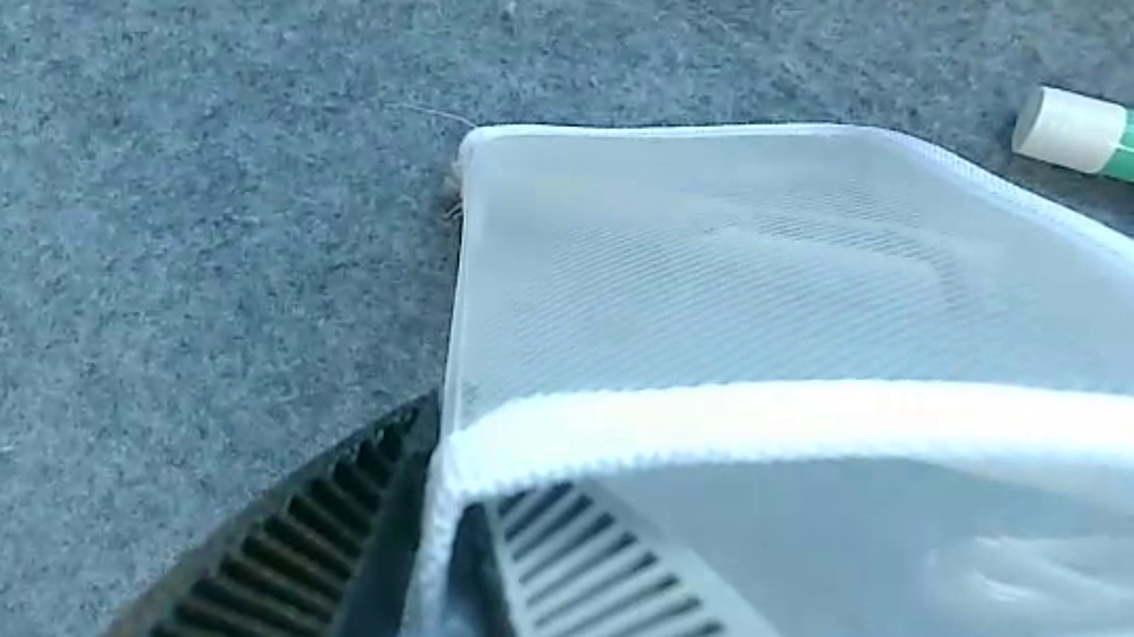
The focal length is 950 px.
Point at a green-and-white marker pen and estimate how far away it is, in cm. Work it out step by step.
Pixel: (1084, 133)
Endpoints: (1074, 169), (1092, 97)
Apparent span = √((1092 − 1074)² + (169 − 97)²) = 74 px
Real span ≈ 2.0 cm
Depth = focal length × real span ÷ apparent span = 950 × 2.0 ÷ 74 = 25.7 cm
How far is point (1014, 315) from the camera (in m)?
0.26
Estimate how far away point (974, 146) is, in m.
0.29
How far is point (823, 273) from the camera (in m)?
0.27
